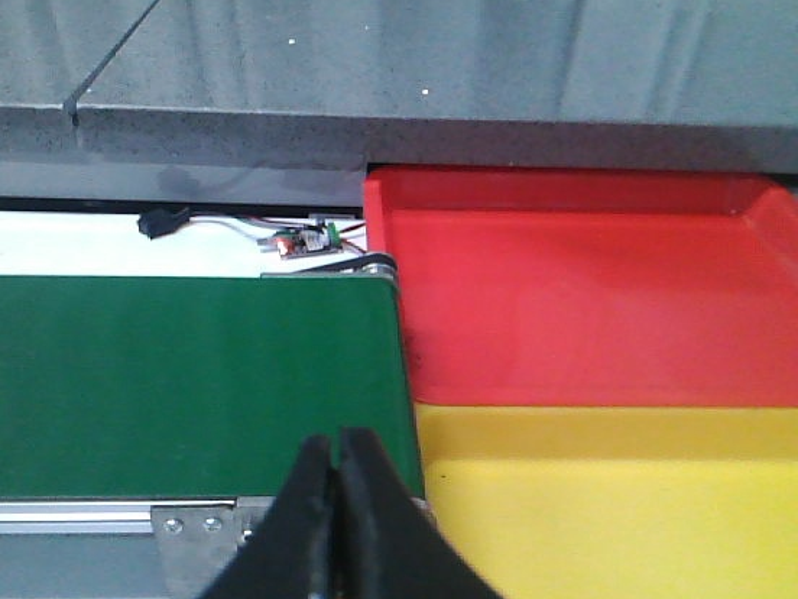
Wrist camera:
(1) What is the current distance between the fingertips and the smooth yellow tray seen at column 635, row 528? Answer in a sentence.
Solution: From the end effector fingertips to the smooth yellow tray seen at column 635, row 528 it is 295 mm.
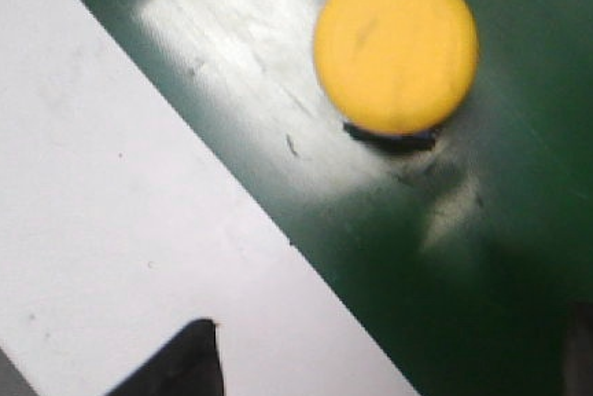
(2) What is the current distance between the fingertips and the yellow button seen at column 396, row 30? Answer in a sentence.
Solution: From the end effector fingertips to the yellow button seen at column 396, row 30 it is 78 mm.
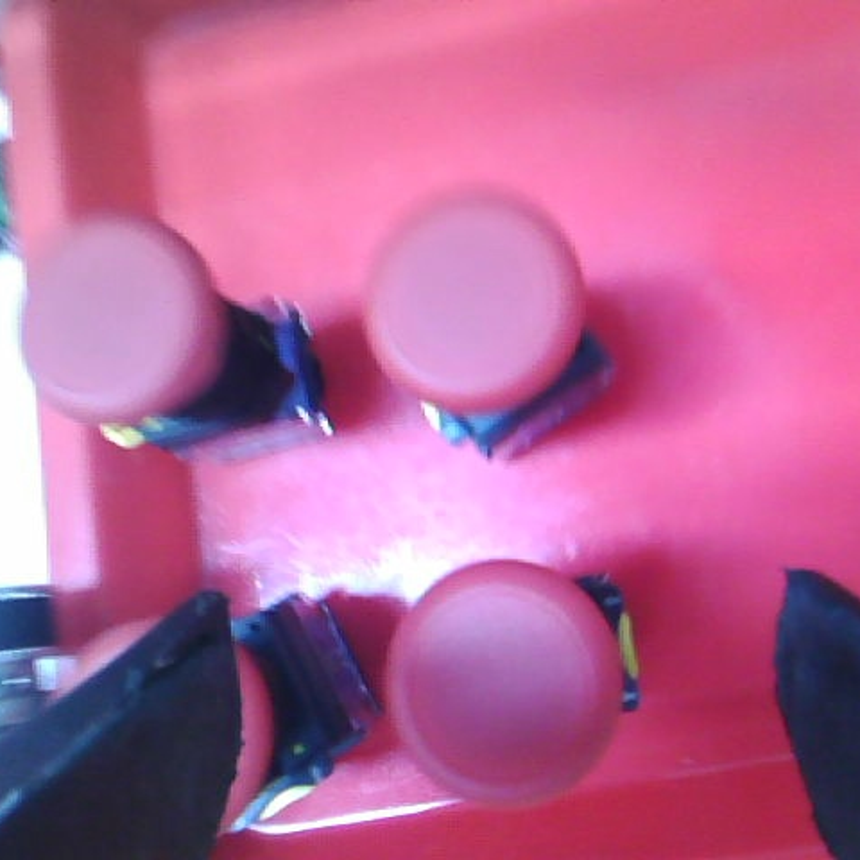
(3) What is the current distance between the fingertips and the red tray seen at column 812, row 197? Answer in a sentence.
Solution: From the end effector fingertips to the red tray seen at column 812, row 197 it is 156 mm.
